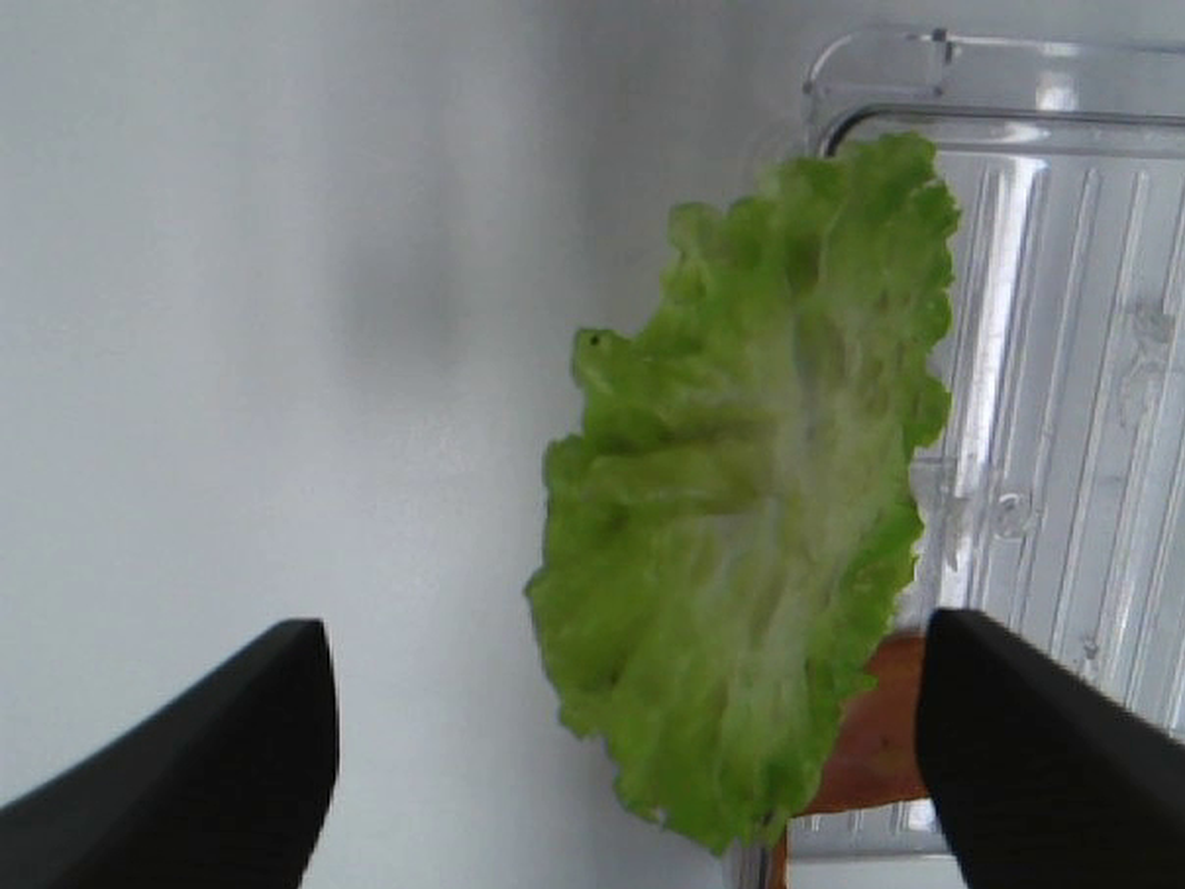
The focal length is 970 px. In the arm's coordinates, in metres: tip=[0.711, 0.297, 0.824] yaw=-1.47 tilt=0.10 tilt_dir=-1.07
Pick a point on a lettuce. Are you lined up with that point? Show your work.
Lettuce: at (758, 493)
Where the gripper would land: (612, 626)
Offset right in the image ≈ 0.023 m
Offset up in the image ≈ 0.013 m
Image right, in the arm's axes = (cos(yaw), sin(yaw)) = (cos(-1.47), sin(-1.47)) = (0.101, -0.995)
Image up, in the arm's axes = (-sin(yaw), cos(yaw)) = (0.995, 0.101)
Move = offset right × image right + offset up × image up = 0.023 × (0.101, -0.995) + 0.013 × (0.995, 0.101) = (0.015, -0.022) m
Target = tip + move = (0.711, 0.297) + (0.015, -0.022) = (0.726, 0.275) m
Length of the move = √(0.015² + (-0.022)²) = 0.027 m
Lined up (within 0.02 m)? 0.027 ≥ 0.02, so no
